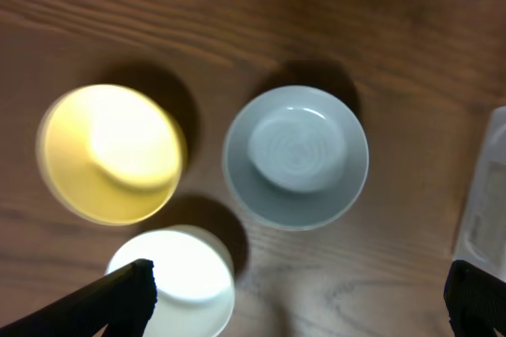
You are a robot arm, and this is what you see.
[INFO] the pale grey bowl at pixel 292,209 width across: 12.0 cm
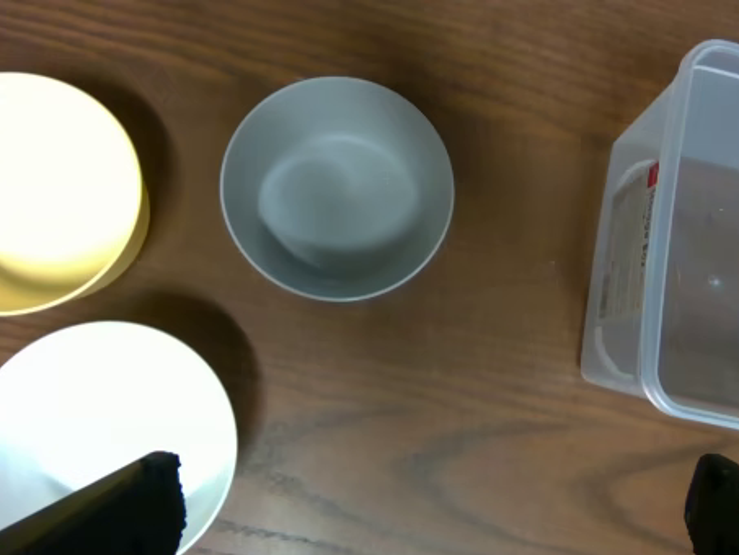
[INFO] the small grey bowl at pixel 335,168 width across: 12.2 cm
